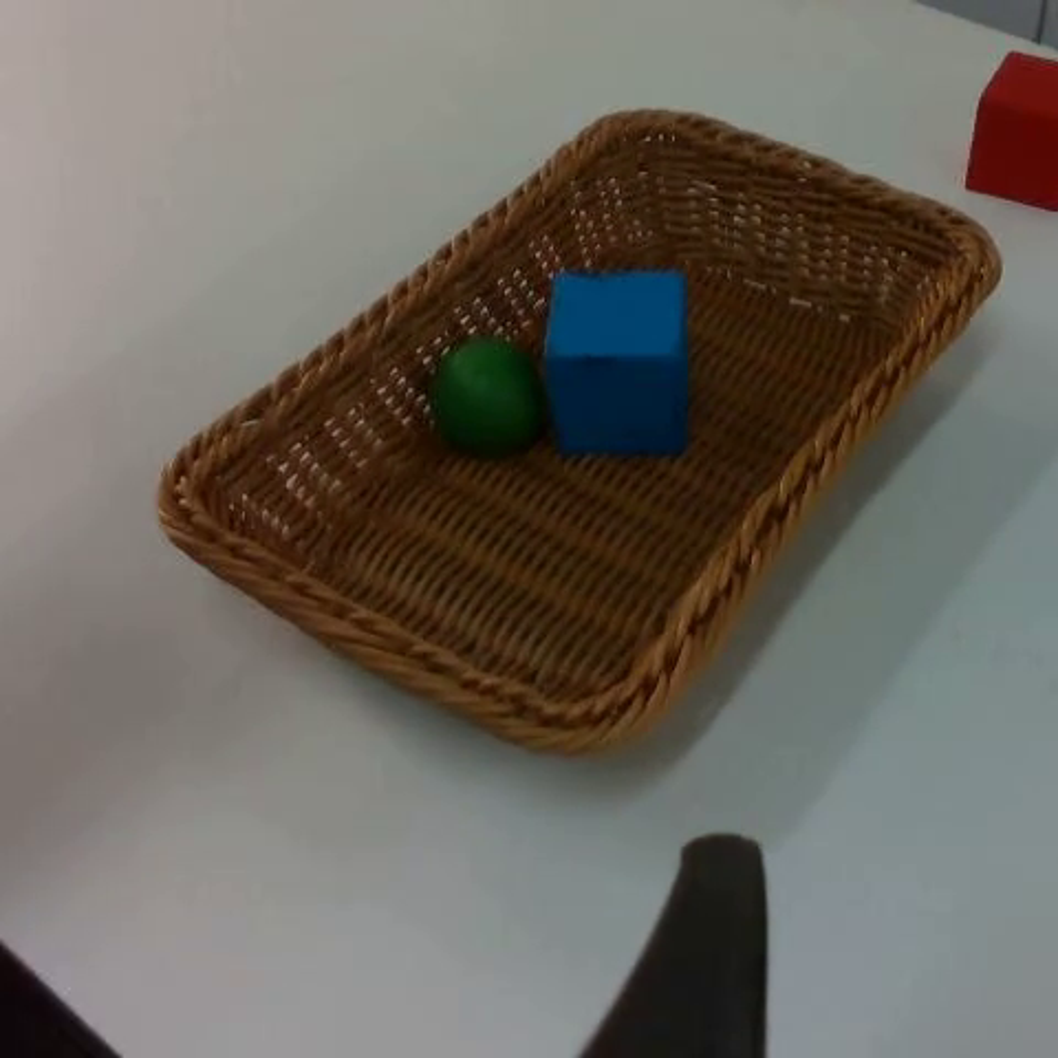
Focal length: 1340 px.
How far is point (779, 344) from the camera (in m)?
0.570
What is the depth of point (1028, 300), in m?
0.613
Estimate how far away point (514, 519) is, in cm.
50.5
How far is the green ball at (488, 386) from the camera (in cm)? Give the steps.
Actual size ≈ 4.4 cm
Edge pixels: (488, 338), (488, 455)
Apparent size = 455 − 338 = 117 px
Depth = focal length × actual size ÷ apparent size = 1340 × 4.4 ÷ 117 = 50.4 cm
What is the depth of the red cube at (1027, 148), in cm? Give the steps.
Actual size ≈ 6.6 cm
Edge pixels: (1015, 198), (1050, 59)
Apparent size = √((1050 − 1015)² + (198 − 59)²) = 143 px
Depth = focal length × actual size ÷ apparent size = 1340 × 6.6 ÷ 143 = 61.8 cm
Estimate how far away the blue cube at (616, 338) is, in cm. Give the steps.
Actual size ≈ 6.8 cm
Edge pixels: (616, 274), (616, 452)
Apparent size = 452 − 274 = 178 px
Depth = focal length × actual size ÷ apparent size = 1340 × 6.8 ÷ 178 = 51.2 cm
